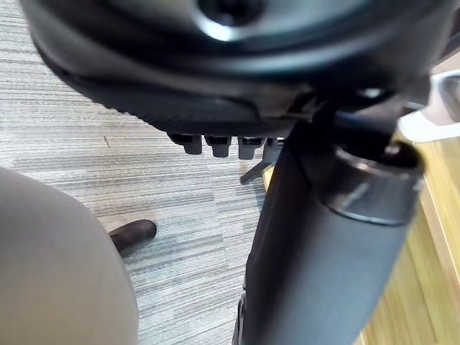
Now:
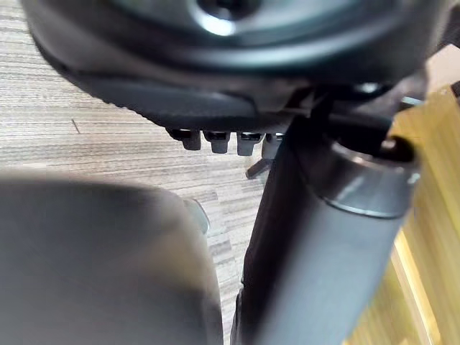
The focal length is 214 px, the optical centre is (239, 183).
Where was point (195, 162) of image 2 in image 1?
[197, 169]
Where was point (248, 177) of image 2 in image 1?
[241, 183]
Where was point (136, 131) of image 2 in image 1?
[151, 145]
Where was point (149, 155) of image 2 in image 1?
[160, 164]
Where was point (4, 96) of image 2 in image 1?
[54, 118]
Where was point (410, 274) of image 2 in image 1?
hidden
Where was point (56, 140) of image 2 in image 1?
[92, 152]
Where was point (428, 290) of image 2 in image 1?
hidden
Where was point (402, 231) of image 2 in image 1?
hidden
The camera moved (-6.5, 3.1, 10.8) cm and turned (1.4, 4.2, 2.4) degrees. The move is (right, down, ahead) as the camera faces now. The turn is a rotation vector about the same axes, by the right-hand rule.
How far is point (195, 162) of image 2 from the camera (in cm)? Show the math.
Match in image 1: (197, 169)
Lens distortion: small
Corrected for the turn = (197, 169) rotated by (-1.4, -4.2, -2.4) degrees = (180, 176)
Parallax in x = 180 - 195 = -15 px
Pixels from centre = 180 - 239 = -59 px
Depth = (focal length × move right - pixels from centre × move ahead) / parallax = (214 × (-6.5) - (-59) × 10.8) / (-15) = (-1391 - (-637.2)) / (-15) = -753.8 / (-15) = 50.3 cm
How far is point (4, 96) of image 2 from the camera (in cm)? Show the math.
Match in image 1: (54, 118)
Lens distortion: too large to triangulate
Depth ≈ 36.6 cm
